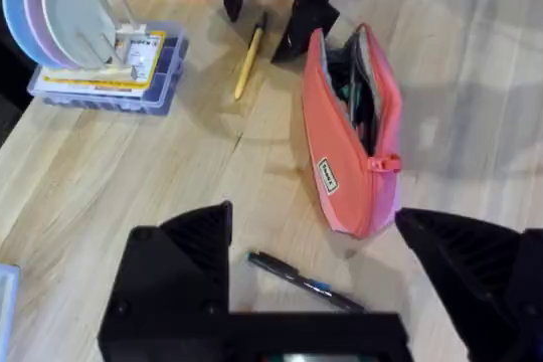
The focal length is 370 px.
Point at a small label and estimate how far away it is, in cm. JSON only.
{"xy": [328, 176], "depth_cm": 38.6}
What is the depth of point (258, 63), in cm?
50.0
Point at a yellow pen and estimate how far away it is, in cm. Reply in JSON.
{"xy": [260, 26], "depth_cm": 51.2}
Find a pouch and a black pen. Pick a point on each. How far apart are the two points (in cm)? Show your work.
Pouch: at (352, 102), depth ≈ 41.3 cm
Black pen: at (258, 257), depth ≈ 39.5 cm
Gap in the image plane ≈ 20.3 cm
Depth gap = 41.3 - 39.5 = 1.8 cm
Total distance = √(gap in the image plane² + depth gap²) = √(20.3² + 1.8²) = 20.4 cm
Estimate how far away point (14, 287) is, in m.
0.428
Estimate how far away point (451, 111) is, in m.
0.435
